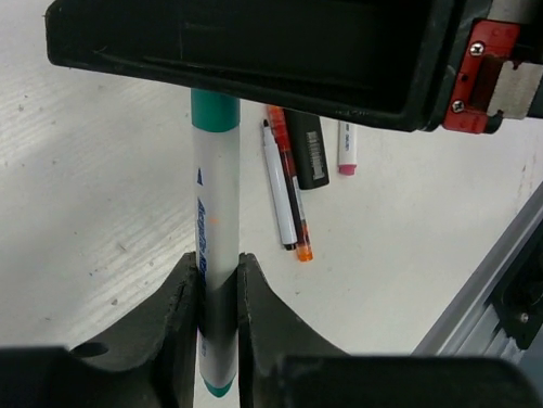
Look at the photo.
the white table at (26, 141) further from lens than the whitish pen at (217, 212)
yep
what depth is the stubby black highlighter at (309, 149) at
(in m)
About 0.288 m from the camera.
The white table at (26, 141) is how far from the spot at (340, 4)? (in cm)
18.4 cm or so.
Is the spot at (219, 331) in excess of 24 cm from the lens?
nope
